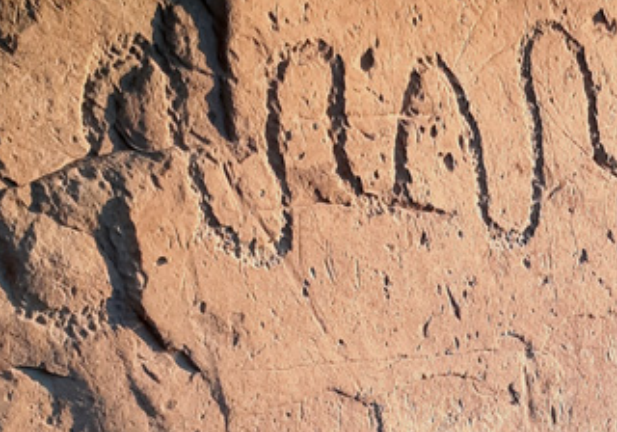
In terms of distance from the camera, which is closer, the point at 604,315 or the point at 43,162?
the point at 43,162

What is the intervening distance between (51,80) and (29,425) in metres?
0.40

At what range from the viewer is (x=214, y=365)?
1.72 meters

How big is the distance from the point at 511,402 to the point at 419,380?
179 millimetres

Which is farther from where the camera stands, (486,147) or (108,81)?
(486,147)

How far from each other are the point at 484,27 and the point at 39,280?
77cm

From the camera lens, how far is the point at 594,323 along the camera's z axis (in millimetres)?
2095

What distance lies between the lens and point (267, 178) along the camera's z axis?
1772 millimetres

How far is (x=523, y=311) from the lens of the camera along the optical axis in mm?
2009

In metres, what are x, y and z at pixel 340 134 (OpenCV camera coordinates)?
(0.04, -0.11, 1.83)

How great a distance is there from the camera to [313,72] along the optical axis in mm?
1810

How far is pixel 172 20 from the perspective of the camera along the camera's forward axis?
1.70 meters

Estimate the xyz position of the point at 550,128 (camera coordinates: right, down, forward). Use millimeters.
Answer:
(353, -128, 2060)

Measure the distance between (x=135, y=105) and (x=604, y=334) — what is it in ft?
2.78

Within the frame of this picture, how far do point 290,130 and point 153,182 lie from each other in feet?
0.70

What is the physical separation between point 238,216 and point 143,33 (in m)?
0.25

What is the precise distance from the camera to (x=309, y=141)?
181cm

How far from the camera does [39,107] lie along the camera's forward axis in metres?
1.60

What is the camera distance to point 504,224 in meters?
1.99

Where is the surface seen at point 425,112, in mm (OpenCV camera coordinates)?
(159, -140, 1916)

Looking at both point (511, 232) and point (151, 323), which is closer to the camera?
point (151, 323)
